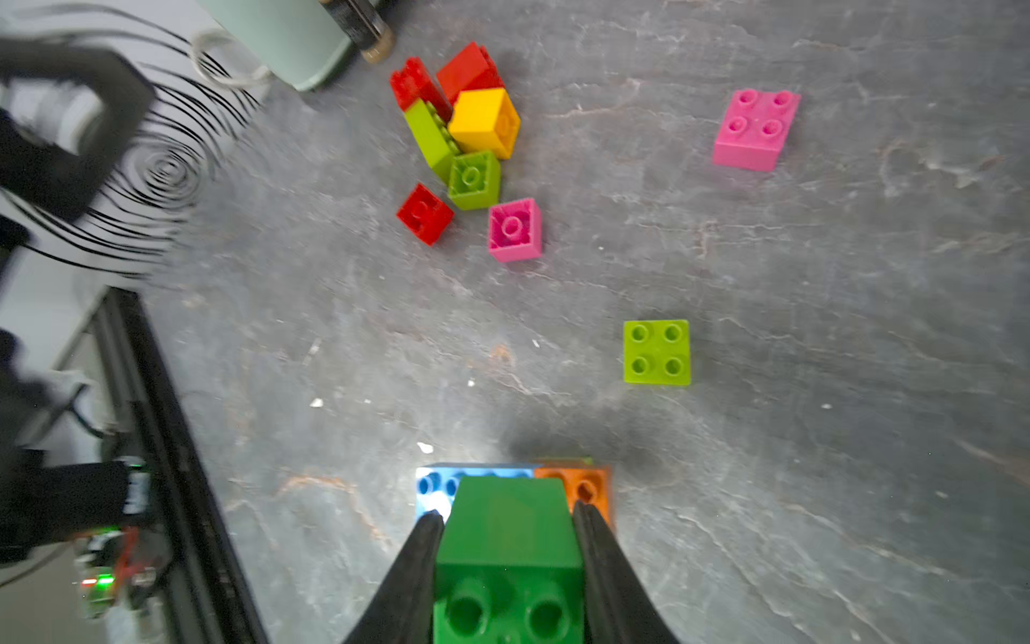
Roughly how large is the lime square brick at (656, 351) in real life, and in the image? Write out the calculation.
Actual size ≈ 3.2 cm
Opposite edges: (656, 320), (657, 384)
Size in pixels = √((657 - 656)² + (384 - 320)²) = 64 px
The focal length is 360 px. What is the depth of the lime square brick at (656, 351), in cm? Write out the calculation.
Depth = focal length · actual size / size in pixels = 360 · 3.2 / 64 = 18.0 cm
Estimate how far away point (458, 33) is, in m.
0.34
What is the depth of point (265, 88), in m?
0.47
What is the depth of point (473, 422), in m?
0.24
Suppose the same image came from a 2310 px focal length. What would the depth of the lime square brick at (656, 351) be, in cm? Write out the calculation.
Depth = focal length · actual size / size in pixels = 2310 · 3.2 / 64 = 115.5 cm
